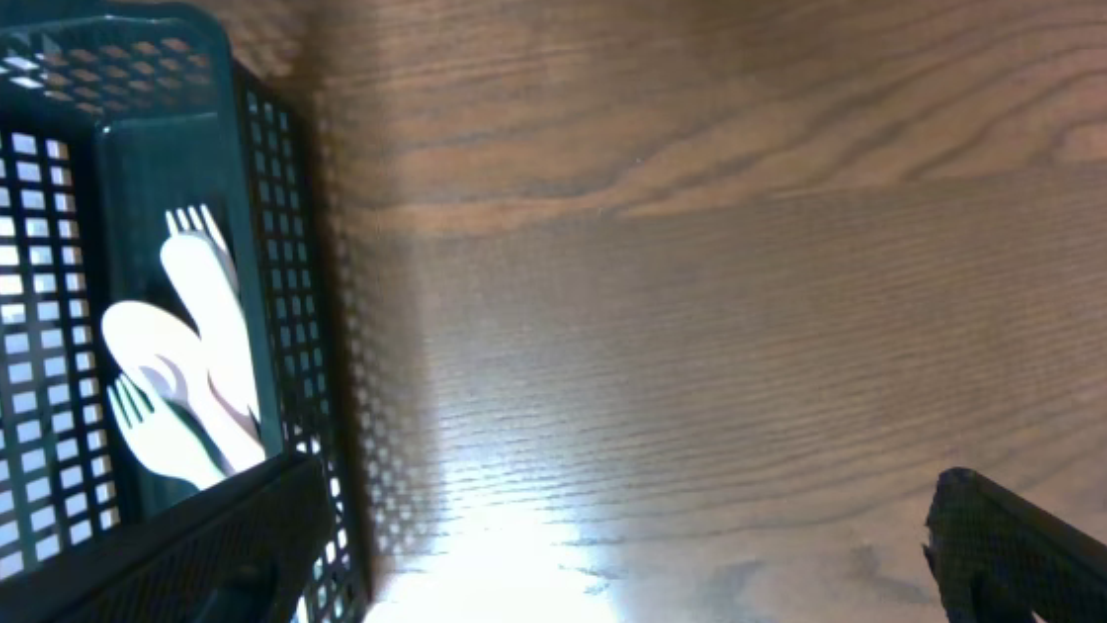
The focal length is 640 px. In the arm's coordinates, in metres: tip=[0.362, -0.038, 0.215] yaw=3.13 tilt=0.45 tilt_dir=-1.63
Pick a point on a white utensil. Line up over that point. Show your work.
White utensil: at (165, 445)
Where the gripper would land: (614, 357)
Error right in the image ≈ -0.204 m
Error up in the image ≈ -0.037 m
Image right, in the arm's axes = (cos(yaw), sin(yaw)) = (cos(3.13), sin(3.13)) = (-1.000, 0.012)
Image up, in the arm's axes = (-sin(yaw), cos(yaw)) = (-0.012, -1.000)
Move = error right × image right + error up × image up = -0.204 × (-1.000, 0.012) + (-0.037) × (-0.012, -1.000) = (0.204, 0.035) m
New position = tip + move = (0.362, -0.038) + (0.204, 0.035) = (0.566, -0.003) m
Length of the move = √(0.204² + 0.035²) = 0.207 m
Lined up before the move (within 0.02 m)? 0.207 ≥ 0.02, so no
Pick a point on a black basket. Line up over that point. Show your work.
Black basket: at (143, 129)
Where the gripper would land: (614, 357)
Error right in the image ≈ -0.231 m
Error up in the image ≈ 0.111 m
Image right, in the arm's axes = (cos(yaw), sin(yaw)) = (cos(3.13), sin(3.13)) = (-1.000, 0.012)
Image up, in the arm's axes = (-sin(yaw), cos(yaw)) = (-0.012, -1.000)
Move = error right × image right + error up × image up = -0.231 × (-1.000, 0.012) + 0.111 × (-0.012, -1.000) = (0.230, -0.114) m
New position = tip + move = (0.362, -0.038) + (0.230, -0.114) = (0.592, -0.152) m
Length of the move = √(0.230² + (-0.114)²) = 0.257 m
Lined up before the move (within 0.02 m)? 0.257 ≥ 0.02, so no
